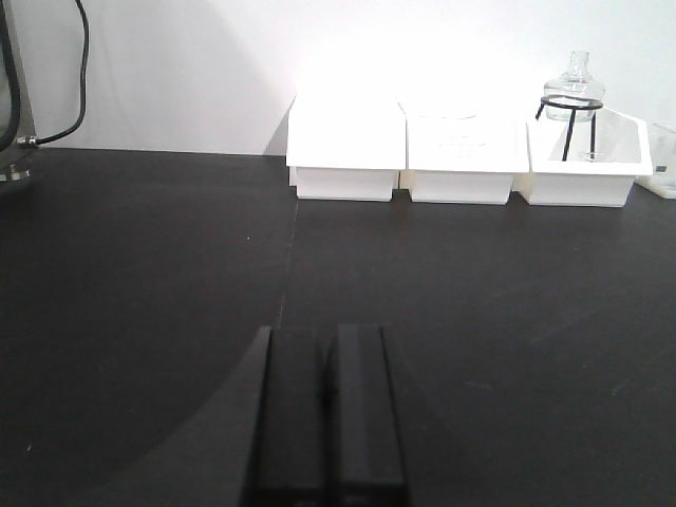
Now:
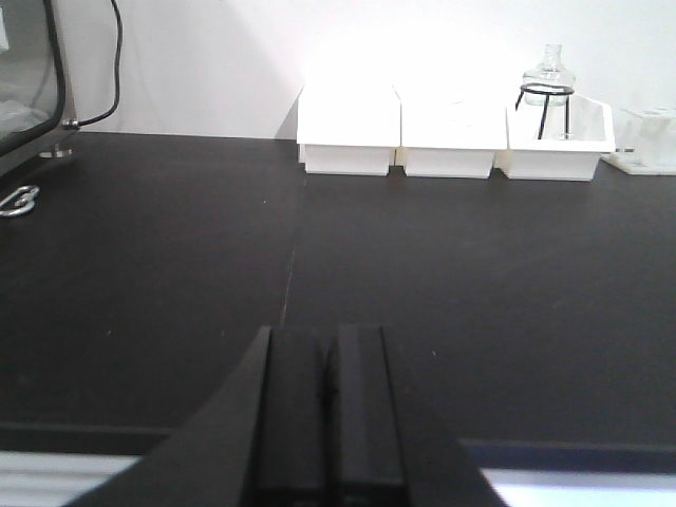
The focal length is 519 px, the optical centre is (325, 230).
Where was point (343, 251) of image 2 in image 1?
[342, 308]
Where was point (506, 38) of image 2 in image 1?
[522, 43]
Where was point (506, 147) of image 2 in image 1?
[528, 170]
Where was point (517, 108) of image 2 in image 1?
[537, 123]
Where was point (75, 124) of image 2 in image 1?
[32, 142]
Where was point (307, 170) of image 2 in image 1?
[299, 195]
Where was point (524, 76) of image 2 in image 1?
[545, 87]
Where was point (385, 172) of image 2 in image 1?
[388, 198]
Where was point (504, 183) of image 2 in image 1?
[524, 209]
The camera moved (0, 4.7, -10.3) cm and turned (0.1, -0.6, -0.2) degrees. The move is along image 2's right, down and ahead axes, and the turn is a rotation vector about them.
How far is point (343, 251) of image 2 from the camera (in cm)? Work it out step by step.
Match in image 1: (342, 308)
Lens distortion: small
With the camera's turn undone = (342, 308) rotated by (-0.1, 0.6, 0.2) degrees = (347, 309)
Parallax in y = 309 - 251 = 58 px
Pixels from centre = 309 - 230 = 79 px
Depth = (focal length * move down - pixels from centre * move ahead) / parallax = (519 * 4.7 - 79 * (-10.3)) / 58 = (2439.3 - (-813.7)) / 58 = 3253 / 58 = 56.1 cm
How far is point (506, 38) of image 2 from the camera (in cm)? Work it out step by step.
Match in image 1: (522, 43)
Lens distortion: small
With the camera's turn undone = (522, 43) rotated by (-0.1, 0.6, 0.2) degrees = (529, 44)
Parallax in x = 529 - 506 = 23 px
Pixels from centre = 529 - 325 = 204 px
Depth = (focal length * move right - pixels from centre * move ahead) / parallax = (519 * 0 - 204 * (-10.3)) / 23 = (0 - (-2101.2)) / 23 = 2101.2 / 23 = 91.4 cm
